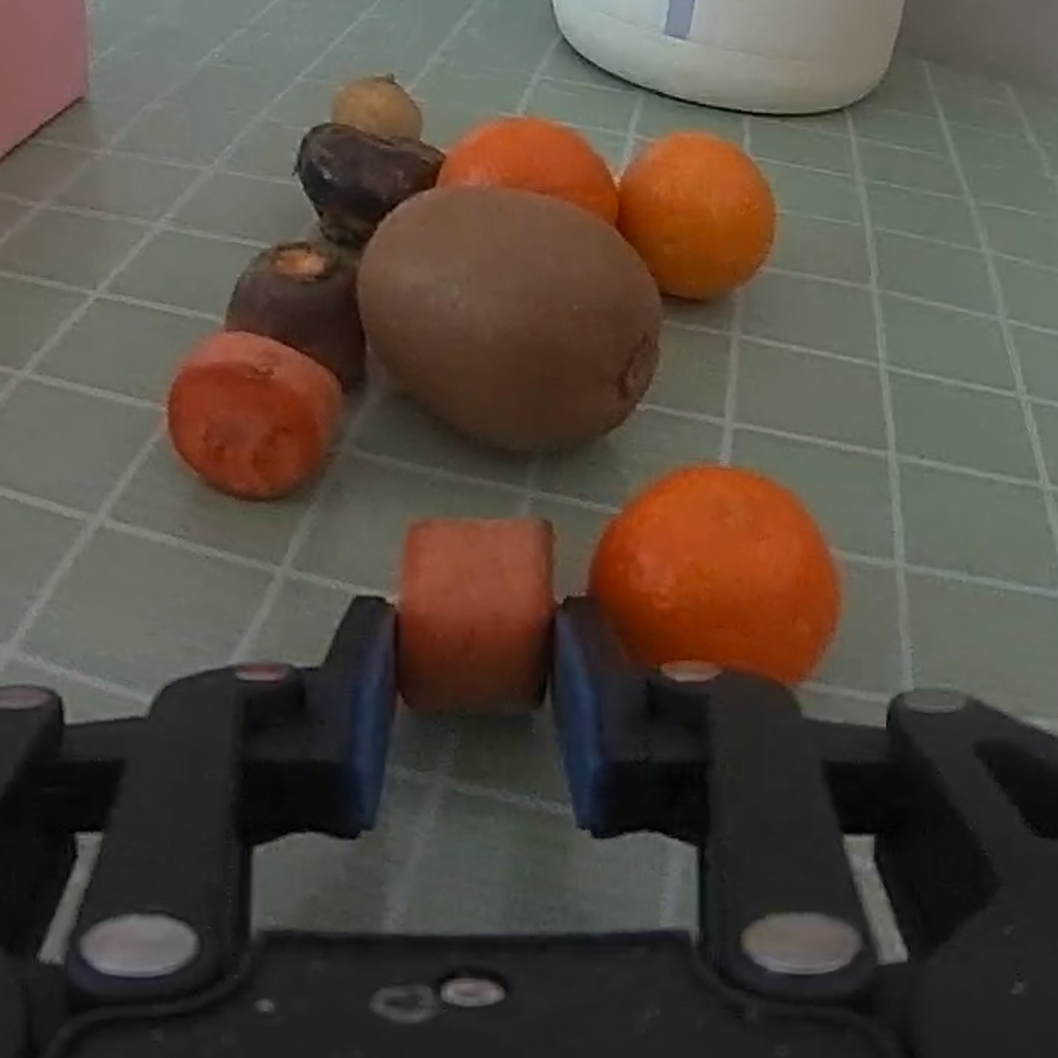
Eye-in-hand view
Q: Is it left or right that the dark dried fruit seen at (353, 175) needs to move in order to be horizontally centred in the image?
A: right
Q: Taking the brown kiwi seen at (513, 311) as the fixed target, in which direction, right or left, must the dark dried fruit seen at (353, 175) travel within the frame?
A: right
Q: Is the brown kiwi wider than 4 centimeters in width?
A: Yes
